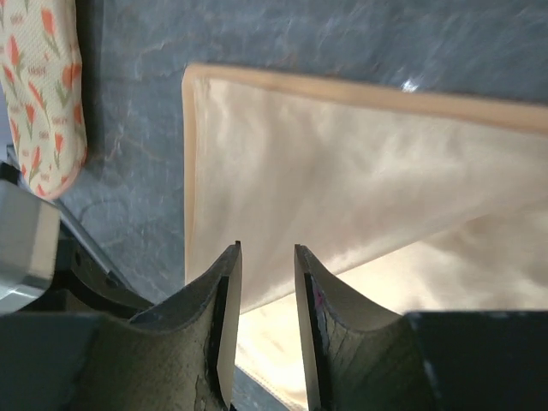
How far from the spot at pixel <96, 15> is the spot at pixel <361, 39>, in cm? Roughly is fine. 28
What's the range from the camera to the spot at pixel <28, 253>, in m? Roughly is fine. 0.11
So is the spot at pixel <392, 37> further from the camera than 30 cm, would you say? nope
